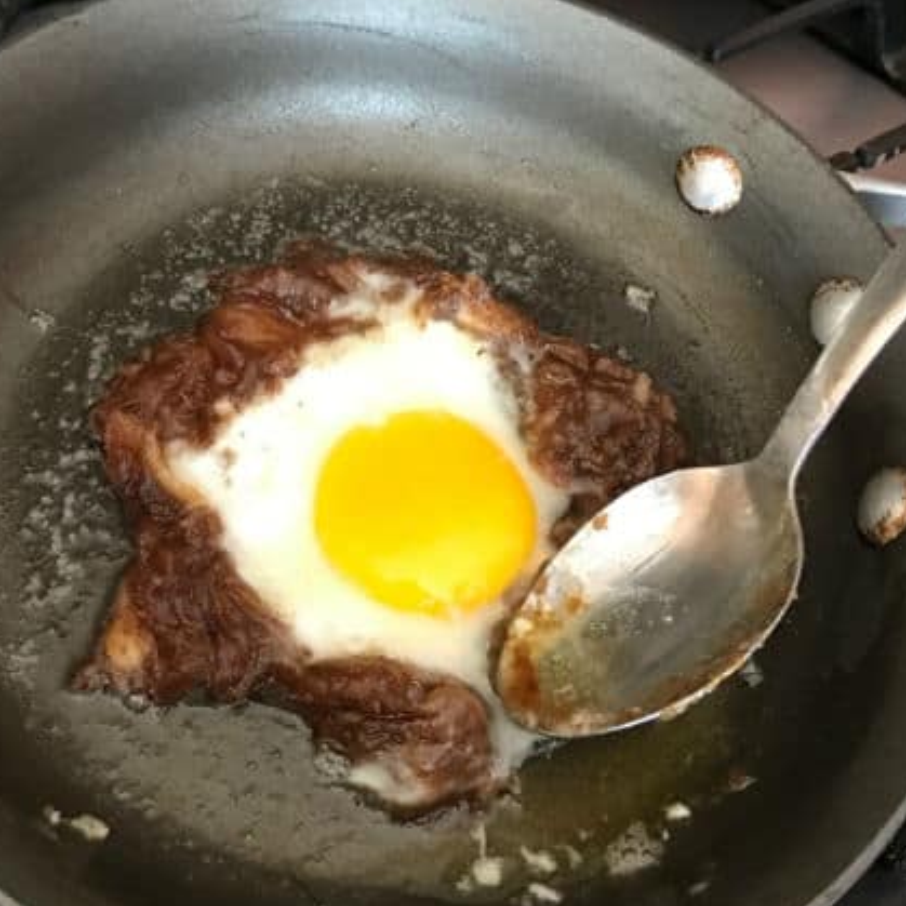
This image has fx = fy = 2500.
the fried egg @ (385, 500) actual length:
10 centimetres.
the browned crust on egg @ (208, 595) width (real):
12 centimetres.
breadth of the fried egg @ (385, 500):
7 centimetres.
